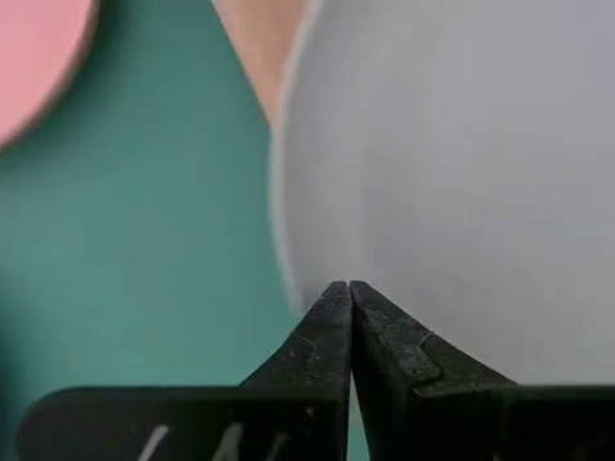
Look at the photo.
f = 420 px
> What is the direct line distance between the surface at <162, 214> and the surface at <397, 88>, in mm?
Around 125 mm, point to point.
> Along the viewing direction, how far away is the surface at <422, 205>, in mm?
Estimated at 123 mm.
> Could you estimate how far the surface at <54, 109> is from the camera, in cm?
Approximately 20.5 cm.
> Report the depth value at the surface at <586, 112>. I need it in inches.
I'd estimate 4.7 in.
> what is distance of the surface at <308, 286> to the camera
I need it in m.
About 0.115 m.
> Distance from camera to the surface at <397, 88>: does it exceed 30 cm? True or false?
false
